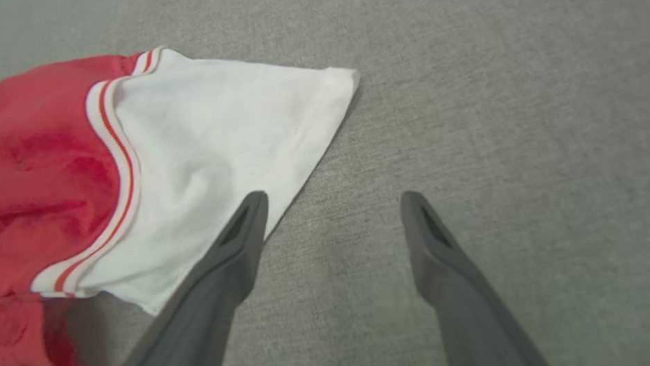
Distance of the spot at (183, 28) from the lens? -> ~21.2 cm.
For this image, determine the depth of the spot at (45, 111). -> ~16.7 cm.
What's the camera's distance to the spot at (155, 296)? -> ~13.7 cm.
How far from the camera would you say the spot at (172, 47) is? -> ~20.8 cm.
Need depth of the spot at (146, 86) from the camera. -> ~16.4 cm.
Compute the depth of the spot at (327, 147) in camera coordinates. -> ~15.7 cm.
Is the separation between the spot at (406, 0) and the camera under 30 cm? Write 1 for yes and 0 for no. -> 1
